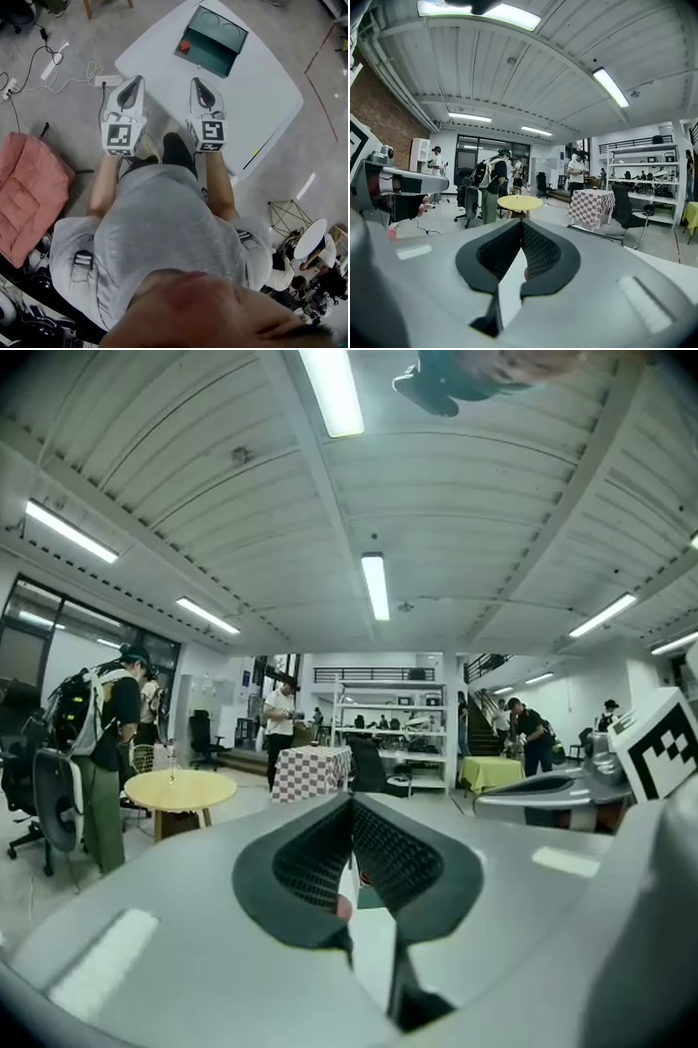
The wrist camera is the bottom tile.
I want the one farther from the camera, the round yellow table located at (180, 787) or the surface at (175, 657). The surface at (175, 657).
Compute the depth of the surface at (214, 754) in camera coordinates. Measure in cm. 406.3 cm.
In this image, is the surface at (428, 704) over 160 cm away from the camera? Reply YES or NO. YES.
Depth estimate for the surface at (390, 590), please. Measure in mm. 2542 mm.
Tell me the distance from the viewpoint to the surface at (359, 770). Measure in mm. 2132 mm.
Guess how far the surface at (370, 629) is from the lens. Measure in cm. 337.2 cm.
